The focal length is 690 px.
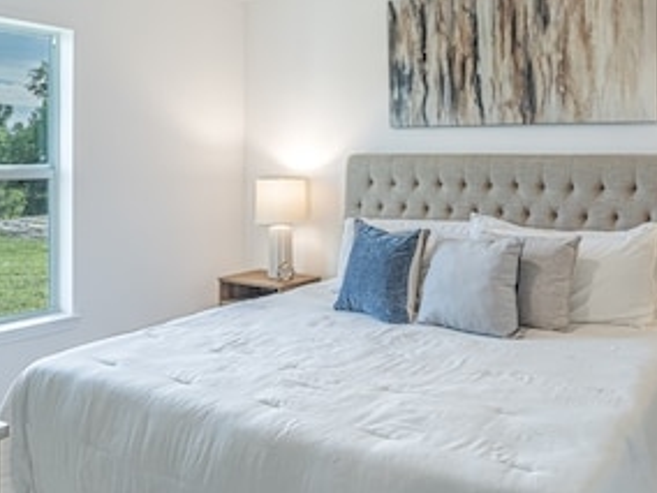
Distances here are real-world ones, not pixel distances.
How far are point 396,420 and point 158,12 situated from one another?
123 inches

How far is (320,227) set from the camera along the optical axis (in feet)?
14.9

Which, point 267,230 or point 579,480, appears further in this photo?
point 267,230

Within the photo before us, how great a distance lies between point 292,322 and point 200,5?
95.2 inches

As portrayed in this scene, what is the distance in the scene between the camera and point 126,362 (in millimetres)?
2397

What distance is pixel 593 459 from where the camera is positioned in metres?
1.65

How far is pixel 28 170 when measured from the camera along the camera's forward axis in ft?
12.0

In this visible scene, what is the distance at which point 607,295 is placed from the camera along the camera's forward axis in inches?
114

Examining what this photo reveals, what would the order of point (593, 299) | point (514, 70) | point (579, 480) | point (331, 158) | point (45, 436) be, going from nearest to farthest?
1. point (579, 480)
2. point (45, 436)
3. point (593, 299)
4. point (514, 70)
5. point (331, 158)

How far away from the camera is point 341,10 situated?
4.23m

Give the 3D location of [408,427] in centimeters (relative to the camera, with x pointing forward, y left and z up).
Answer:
(185, -21, -46)

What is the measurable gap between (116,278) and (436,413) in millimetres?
2569

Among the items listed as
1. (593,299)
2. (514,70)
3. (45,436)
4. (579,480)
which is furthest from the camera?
(514,70)

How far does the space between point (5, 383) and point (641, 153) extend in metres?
3.34

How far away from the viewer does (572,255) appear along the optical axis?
2.91 metres

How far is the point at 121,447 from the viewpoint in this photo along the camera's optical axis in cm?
215

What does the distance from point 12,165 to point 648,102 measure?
3240 mm

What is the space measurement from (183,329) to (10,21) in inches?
72.5

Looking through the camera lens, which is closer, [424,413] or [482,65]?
[424,413]

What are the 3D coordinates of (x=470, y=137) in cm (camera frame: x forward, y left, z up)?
(384, -81, 63)

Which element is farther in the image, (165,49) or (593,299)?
(165,49)

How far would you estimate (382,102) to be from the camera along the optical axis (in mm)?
4144

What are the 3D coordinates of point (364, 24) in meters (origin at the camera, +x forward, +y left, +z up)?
(4.15, -0.23, 1.40)
